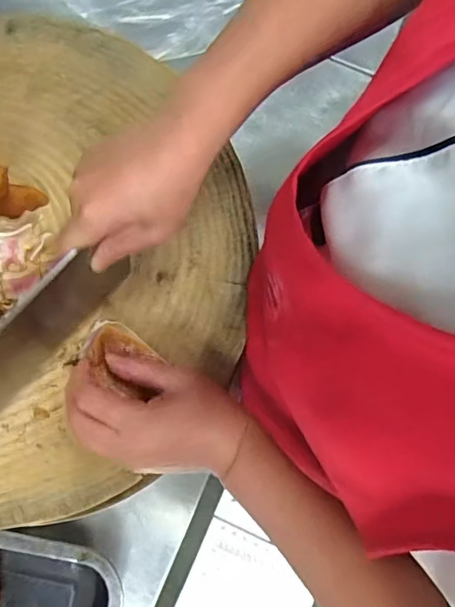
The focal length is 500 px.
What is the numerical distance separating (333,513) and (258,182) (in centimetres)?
36.1

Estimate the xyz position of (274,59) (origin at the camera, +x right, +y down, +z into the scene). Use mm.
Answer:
(26, -144, 303)

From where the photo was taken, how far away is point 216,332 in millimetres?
436

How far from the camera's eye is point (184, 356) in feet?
1.40

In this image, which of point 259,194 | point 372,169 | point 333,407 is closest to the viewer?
point 372,169

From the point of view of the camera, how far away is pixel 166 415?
0.34 m

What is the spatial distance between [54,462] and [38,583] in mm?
143

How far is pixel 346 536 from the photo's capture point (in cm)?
32.9

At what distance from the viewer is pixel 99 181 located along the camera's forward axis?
0.31m

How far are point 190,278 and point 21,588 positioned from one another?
1.062 feet

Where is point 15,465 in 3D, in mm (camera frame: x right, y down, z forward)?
(-174, 132, 391)

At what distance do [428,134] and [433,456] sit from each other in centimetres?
11.9

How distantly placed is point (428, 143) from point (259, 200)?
0.38 m

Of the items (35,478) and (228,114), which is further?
(35,478)

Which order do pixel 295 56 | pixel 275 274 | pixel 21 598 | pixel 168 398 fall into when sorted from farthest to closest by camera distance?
pixel 21 598, pixel 168 398, pixel 295 56, pixel 275 274

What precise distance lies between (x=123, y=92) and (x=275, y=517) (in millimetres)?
389

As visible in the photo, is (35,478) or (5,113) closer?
(35,478)

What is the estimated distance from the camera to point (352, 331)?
205mm

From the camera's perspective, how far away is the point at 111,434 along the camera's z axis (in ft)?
1.11

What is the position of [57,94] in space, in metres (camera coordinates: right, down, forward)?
(-0.164, -0.201, 0.461)

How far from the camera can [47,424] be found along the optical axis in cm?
40.1

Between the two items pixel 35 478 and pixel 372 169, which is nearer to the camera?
pixel 372 169

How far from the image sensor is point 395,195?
0.20m
